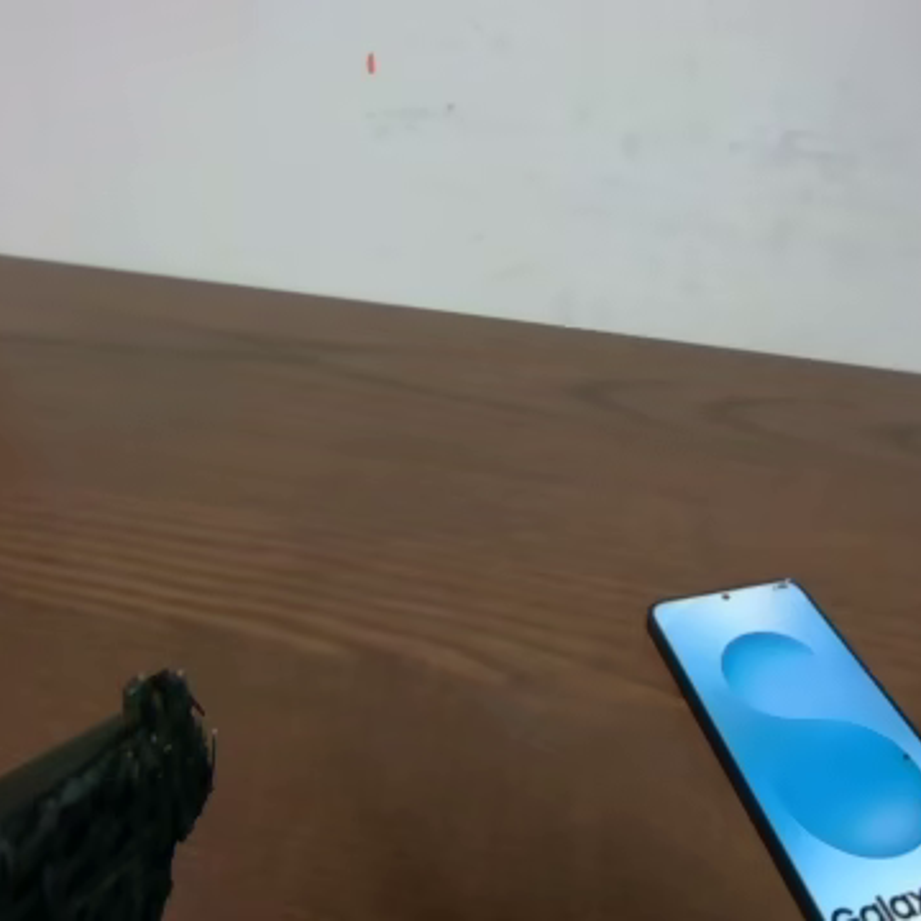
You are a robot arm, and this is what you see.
So is the phone at (825,753) left of the fingers, or right of them?
Right
What's the remaining forward stroke to the phone at (825,753)?
15.1 centimetres
